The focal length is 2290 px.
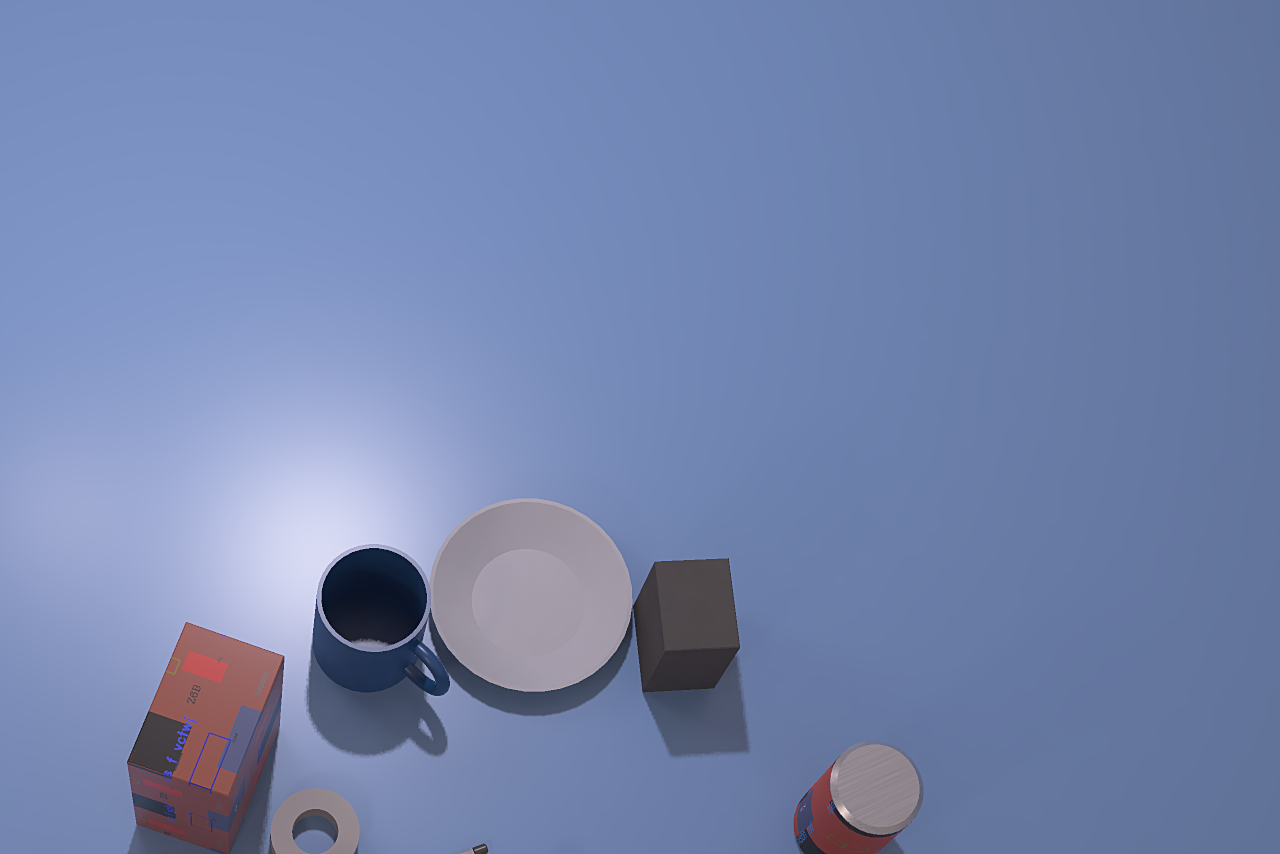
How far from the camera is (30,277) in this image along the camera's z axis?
1.748 m

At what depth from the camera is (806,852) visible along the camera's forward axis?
1.655 m

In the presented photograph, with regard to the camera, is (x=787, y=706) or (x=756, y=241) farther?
(x=756, y=241)

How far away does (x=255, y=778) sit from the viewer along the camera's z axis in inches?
62.65

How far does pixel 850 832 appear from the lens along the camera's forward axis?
61.79 inches

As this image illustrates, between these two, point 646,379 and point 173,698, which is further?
point 646,379

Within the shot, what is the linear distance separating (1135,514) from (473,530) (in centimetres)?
53.1

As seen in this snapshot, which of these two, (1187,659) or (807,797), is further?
(1187,659)

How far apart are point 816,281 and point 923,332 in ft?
0.315

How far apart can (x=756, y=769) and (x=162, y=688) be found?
1.495 ft

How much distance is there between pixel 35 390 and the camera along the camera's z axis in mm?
1712

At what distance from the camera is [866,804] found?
5.118 ft

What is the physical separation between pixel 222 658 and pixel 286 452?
0.275 metres

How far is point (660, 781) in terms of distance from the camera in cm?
167.0

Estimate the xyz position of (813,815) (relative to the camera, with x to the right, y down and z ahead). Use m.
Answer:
(0.122, 0.274, 1.612)

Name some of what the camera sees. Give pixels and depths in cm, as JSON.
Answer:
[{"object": "mug", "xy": [375, 616], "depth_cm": 168.0}, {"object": "can", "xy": [859, 801], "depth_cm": 156.0}]

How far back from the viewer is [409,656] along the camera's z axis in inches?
63.90

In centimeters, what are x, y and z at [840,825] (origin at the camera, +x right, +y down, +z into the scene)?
(13.8, 27.4, 157.1)
